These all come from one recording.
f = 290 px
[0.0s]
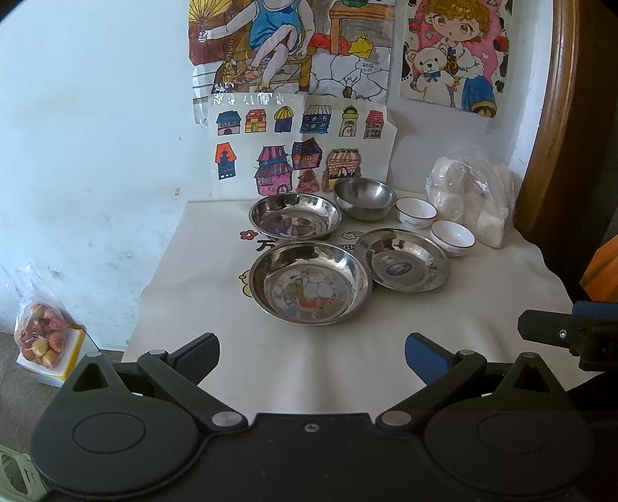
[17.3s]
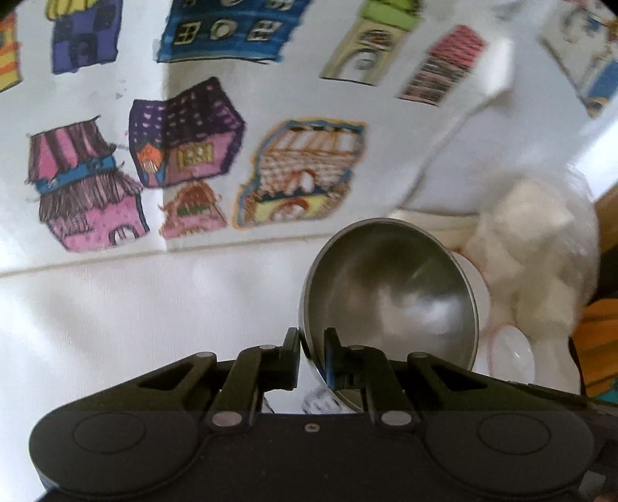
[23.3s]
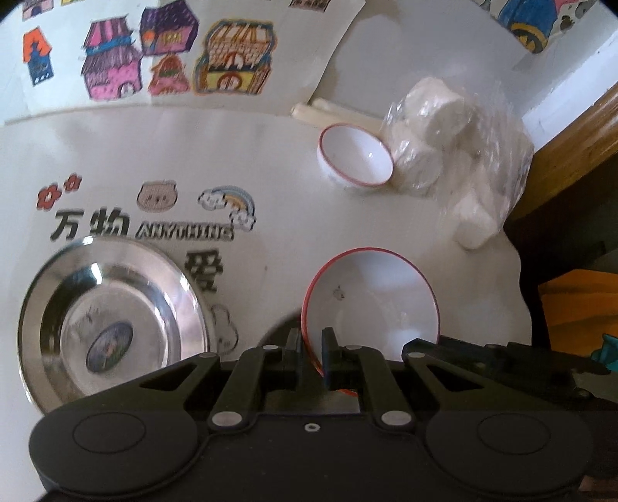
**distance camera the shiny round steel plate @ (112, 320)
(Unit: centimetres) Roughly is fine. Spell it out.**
Eighteen centimetres.

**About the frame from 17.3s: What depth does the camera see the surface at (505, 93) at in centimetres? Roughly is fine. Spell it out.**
Fifteen centimetres.

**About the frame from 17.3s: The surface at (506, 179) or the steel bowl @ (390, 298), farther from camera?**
The surface at (506, 179).

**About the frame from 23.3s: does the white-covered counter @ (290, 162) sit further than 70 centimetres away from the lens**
Nope.

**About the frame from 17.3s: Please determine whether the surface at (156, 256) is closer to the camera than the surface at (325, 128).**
Nope.

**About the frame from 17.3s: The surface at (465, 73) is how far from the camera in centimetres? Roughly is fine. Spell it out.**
Thirteen centimetres.

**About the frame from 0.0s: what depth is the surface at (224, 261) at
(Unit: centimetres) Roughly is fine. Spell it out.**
Forty-six centimetres.

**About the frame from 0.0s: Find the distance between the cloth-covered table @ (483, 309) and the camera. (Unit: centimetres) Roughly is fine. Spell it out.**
Thirty-nine centimetres.

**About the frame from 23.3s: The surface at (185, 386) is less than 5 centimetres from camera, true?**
Nope.

